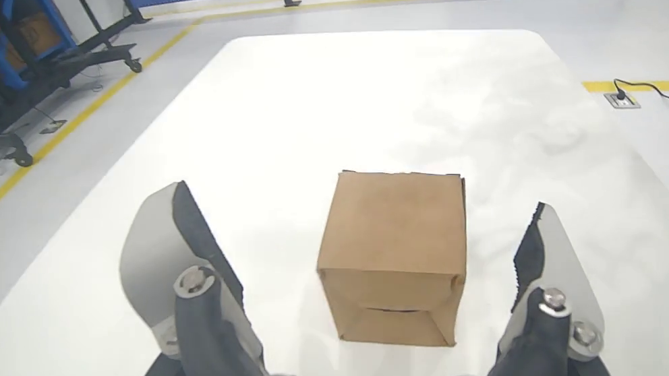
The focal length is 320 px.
Could you tell me the width of the carton?
A: 15.4 cm
B: 65.8 cm
C: 31.8 cm
D: 7.4 cm
Answer: D: 7.4 cm
What is the real-world size of the carton at its longest?
A: 19.7 cm
B: 11.1 cm
Answer: B: 11.1 cm
Which is closer: the floor socket, the carton?
A: the floor socket
B: the carton
Answer: B: the carton
